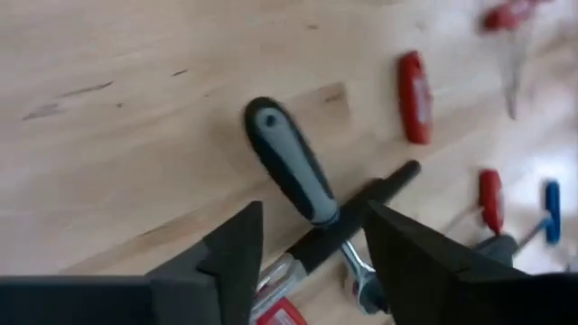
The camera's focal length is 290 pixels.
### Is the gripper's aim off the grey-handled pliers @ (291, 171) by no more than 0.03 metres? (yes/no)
yes

